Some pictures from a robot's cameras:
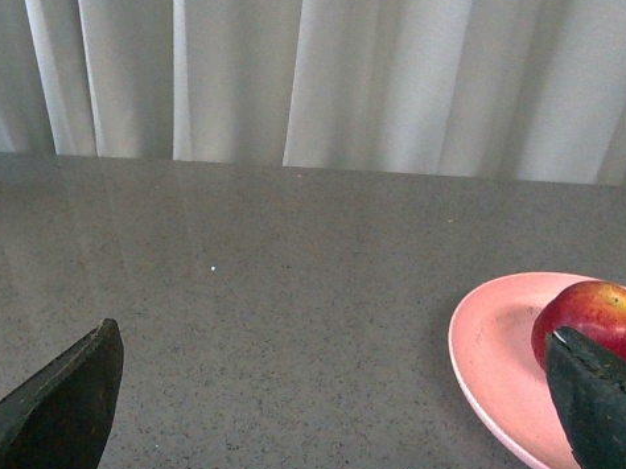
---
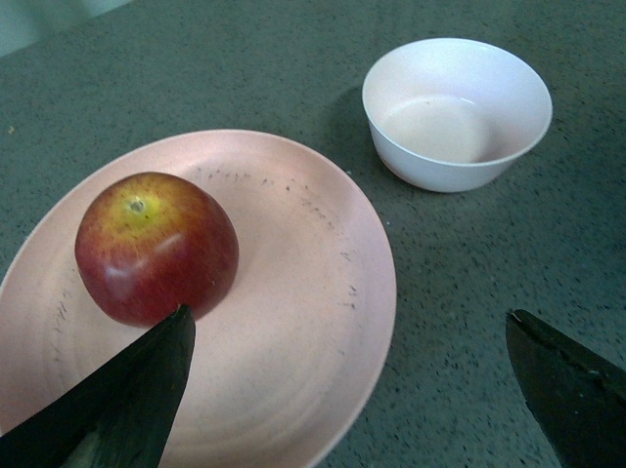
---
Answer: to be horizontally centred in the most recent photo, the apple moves right.
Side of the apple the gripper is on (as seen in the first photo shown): left
